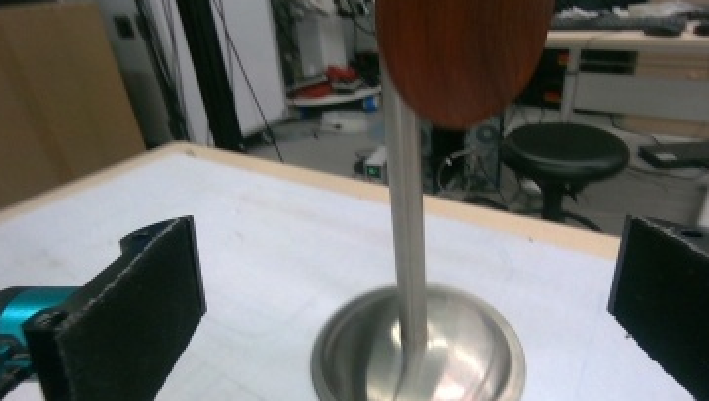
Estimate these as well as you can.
- Figure out whether point (356, 85) or point (571, 50) is nearer the camera.
- Point (571, 50)
- Give the depth of point (368, 378) relative to the camera.
- Approx. 0.28 m
- Check if point (263, 279) is closer to camera than point (313, 149). Reply YES or NO.
- YES
- Between point (368, 378) and point (263, 279), what's the distance?
- Approx. 0.16 m
- What's the distance from my viewpoint to point (234, 139)?
- Approx. 1.60 m
